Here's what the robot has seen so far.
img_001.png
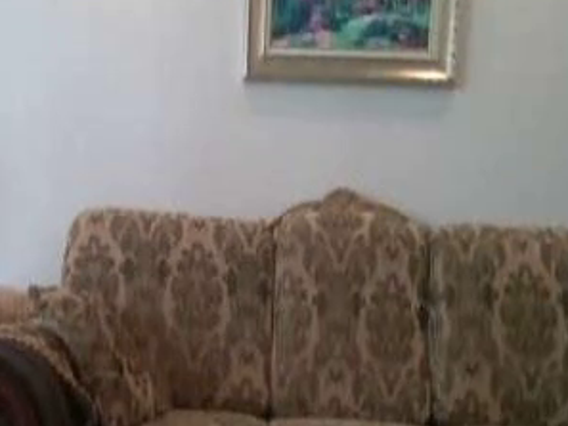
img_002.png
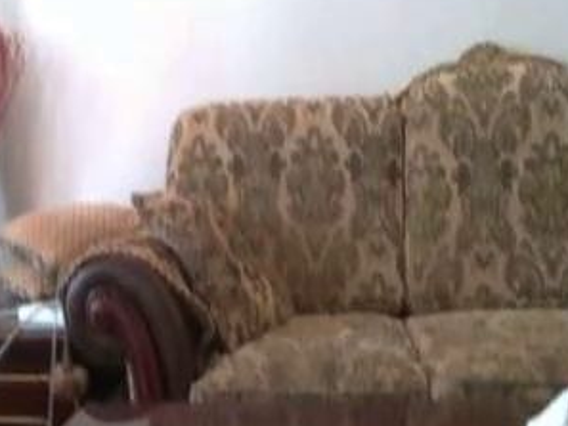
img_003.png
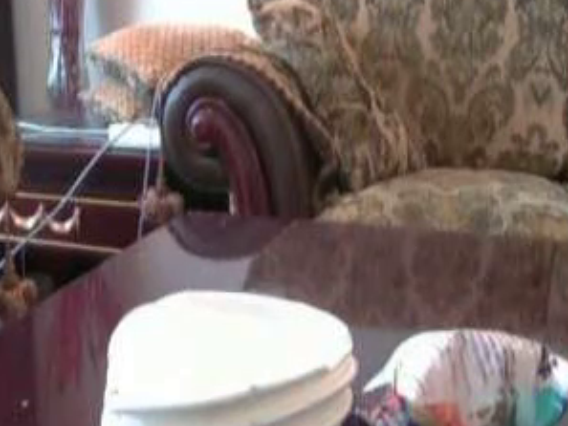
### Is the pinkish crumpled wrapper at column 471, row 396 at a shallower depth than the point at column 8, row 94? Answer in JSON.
{"answer": true}

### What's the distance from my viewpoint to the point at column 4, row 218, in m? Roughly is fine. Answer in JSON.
{"answer_m": 1.5}

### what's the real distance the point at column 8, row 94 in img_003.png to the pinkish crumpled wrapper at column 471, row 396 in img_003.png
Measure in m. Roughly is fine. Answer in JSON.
{"answer_m": 2.4}

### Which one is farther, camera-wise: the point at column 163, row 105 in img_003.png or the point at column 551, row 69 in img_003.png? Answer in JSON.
{"answer": "point at column 551, row 69 in img_003.png"}

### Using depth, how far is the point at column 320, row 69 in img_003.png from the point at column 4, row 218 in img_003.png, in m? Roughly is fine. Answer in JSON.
{"answer_m": 0.8}

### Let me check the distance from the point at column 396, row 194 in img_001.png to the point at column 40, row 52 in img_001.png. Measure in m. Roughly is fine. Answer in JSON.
{"answer_m": 1.4}

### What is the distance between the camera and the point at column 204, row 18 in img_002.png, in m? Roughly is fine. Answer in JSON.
{"answer_m": 2.3}

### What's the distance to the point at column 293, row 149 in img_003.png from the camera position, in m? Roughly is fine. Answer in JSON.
{"answer_m": 1.3}

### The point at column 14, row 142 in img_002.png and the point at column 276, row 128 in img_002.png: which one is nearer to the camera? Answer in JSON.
{"answer": "point at column 276, row 128 in img_002.png"}

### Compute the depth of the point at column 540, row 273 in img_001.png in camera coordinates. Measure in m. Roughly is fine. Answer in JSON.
{"answer_m": 2.2}

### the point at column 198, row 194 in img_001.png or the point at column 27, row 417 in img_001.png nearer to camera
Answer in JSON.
{"answer": "point at column 27, row 417 in img_001.png"}

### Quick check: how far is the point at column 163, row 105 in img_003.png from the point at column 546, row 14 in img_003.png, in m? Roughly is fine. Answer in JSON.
{"answer_m": 1.0}

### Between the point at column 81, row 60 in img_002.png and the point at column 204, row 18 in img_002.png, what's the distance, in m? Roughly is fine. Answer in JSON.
{"answer_m": 0.5}

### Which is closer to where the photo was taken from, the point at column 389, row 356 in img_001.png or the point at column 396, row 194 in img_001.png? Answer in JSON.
{"answer": "point at column 389, row 356 in img_001.png"}

